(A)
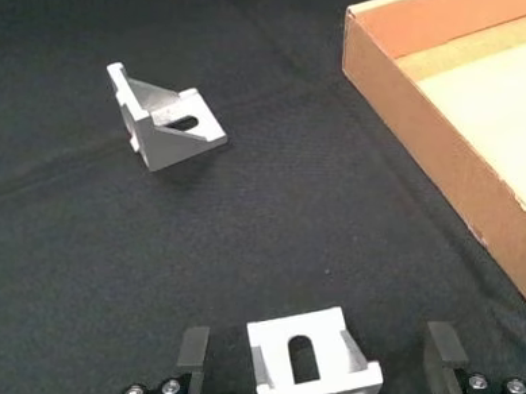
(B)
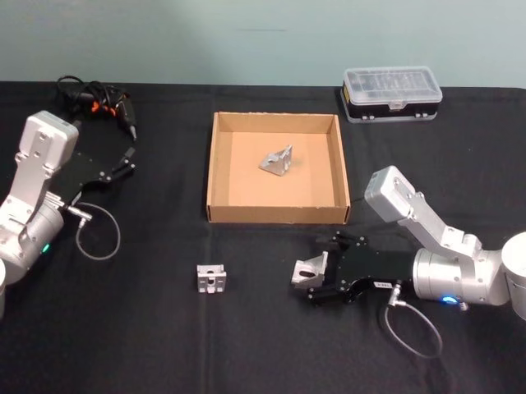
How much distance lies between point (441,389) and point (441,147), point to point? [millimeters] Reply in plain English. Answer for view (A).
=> About 107 millimetres, straight-line.
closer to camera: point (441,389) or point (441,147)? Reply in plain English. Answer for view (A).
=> Point (441,389) is the nearer one.
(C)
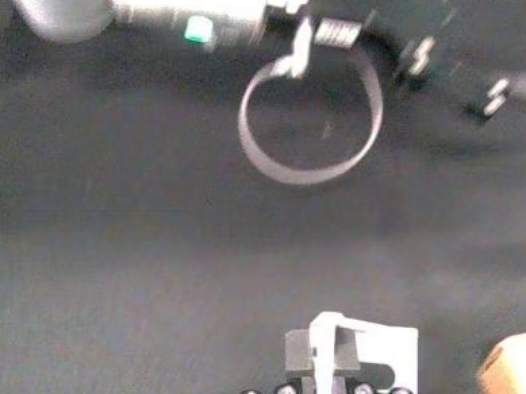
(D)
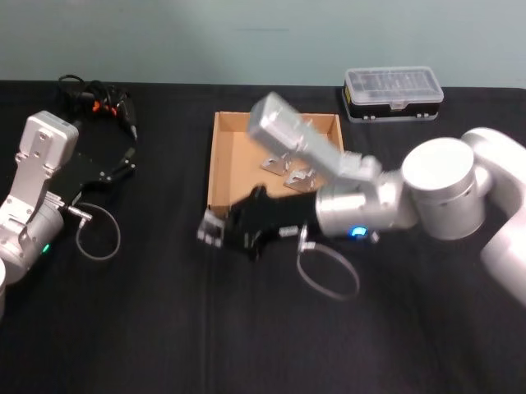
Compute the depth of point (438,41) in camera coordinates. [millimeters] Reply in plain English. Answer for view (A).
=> 294 millimetres.
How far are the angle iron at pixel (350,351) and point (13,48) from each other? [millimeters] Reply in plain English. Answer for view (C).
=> I'd say 371 millimetres.
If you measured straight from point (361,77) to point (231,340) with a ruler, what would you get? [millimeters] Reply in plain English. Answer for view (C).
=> Somewhere around 224 millimetres.
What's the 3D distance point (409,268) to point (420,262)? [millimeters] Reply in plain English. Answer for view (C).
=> Somewhere around 9 millimetres.
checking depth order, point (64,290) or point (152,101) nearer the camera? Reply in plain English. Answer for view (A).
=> point (64,290)
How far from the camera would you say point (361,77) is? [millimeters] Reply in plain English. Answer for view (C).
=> Looks like 401 millimetres.
